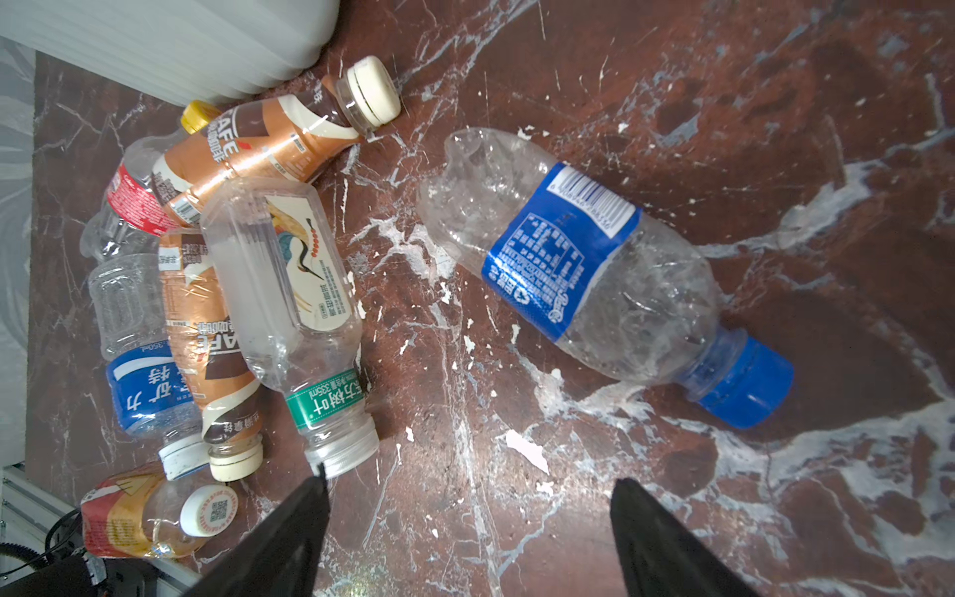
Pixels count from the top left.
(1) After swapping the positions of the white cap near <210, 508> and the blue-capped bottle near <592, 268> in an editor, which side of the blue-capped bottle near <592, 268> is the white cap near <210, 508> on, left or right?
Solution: Right.
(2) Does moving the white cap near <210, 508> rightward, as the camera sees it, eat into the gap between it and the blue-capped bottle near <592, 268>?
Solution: Yes.
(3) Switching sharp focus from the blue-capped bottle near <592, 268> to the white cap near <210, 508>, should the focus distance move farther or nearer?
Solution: Farther.
